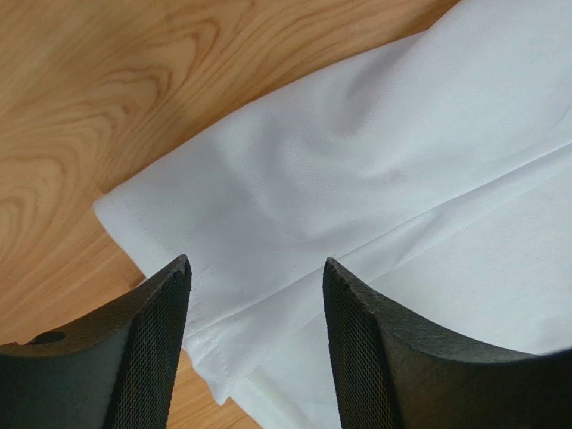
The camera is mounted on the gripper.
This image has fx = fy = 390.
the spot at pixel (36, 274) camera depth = 20 centimeters
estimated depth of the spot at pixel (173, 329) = 11 centimeters
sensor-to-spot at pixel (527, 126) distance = 20 centimeters
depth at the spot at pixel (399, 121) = 19 centimeters
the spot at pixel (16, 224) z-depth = 19 centimeters
